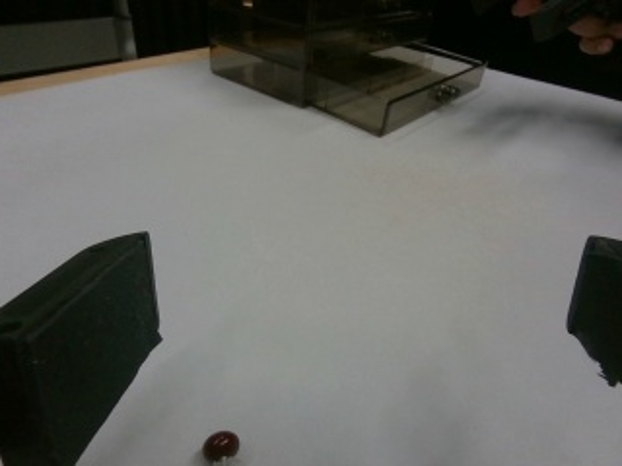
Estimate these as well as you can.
As the crow flies, the cabinet at pixel (329,49) to the surface at (492,152) is 17.4 cm.
Looking at the surface at (597,115) and the cabinet at pixel (329,49), the one further back is the surface at (597,115).
Between the surface at (84,276) and the surface at (345,101), the distance is 33.1 cm.
Measured from the camera, the closer of the surface at (319,336) and the surface at (331,439) is the surface at (331,439).
Compared with the surface at (84,276), the surface at (345,101) is farther from the lens by 30.0 cm.
Relative to the camera, the surface at (308,272) sits at a depth of 21.4 cm.
